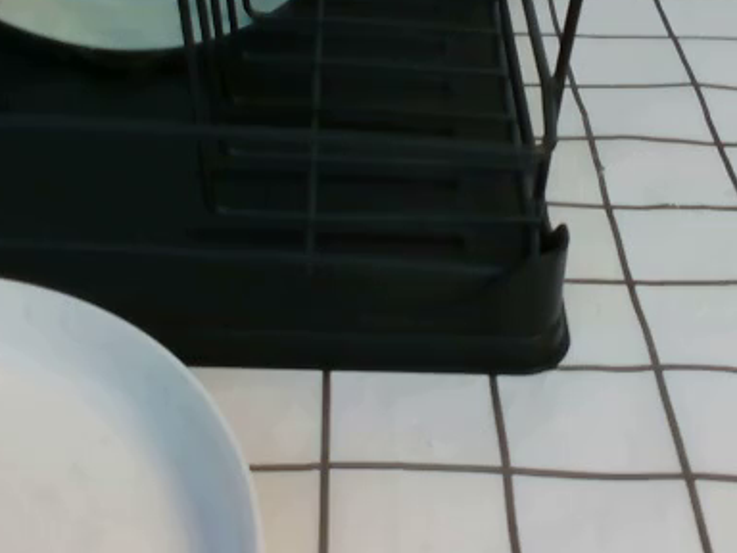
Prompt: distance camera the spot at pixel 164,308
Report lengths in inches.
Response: Roughly 12.8 in.

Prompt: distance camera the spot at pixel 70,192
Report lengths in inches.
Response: Somewhere near 14.3 in.

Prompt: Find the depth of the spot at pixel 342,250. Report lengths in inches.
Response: Roughly 13.9 in.

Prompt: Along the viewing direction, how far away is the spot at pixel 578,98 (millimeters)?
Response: 447 mm from the camera.

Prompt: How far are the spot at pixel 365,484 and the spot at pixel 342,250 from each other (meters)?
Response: About 0.083 m, straight-line.

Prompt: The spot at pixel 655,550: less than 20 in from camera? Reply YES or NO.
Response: YES.

